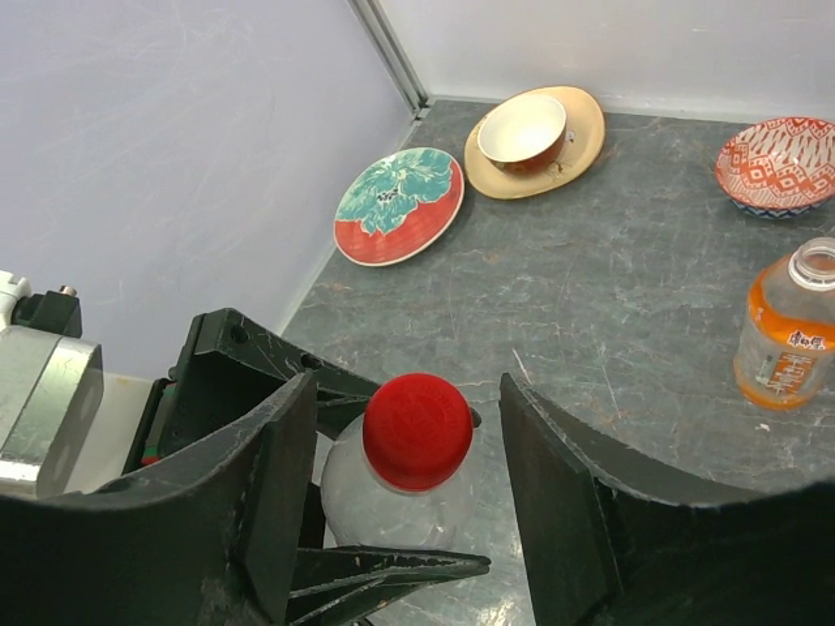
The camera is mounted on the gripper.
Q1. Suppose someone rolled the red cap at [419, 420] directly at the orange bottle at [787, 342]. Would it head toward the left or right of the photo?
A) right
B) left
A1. A

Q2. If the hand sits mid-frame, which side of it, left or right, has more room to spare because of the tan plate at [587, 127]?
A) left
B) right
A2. A

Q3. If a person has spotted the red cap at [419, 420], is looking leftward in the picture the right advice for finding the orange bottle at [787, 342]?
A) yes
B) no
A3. B

